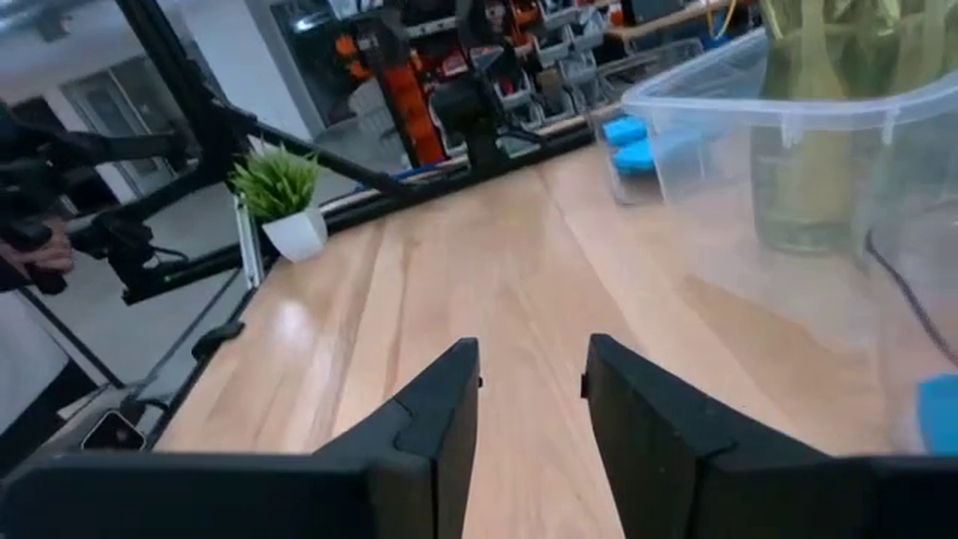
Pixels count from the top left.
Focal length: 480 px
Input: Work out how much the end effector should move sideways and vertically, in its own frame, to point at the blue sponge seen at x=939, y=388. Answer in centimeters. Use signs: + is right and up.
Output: (19.2, -6.6)
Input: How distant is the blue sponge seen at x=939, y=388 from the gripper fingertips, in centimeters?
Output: 22.0
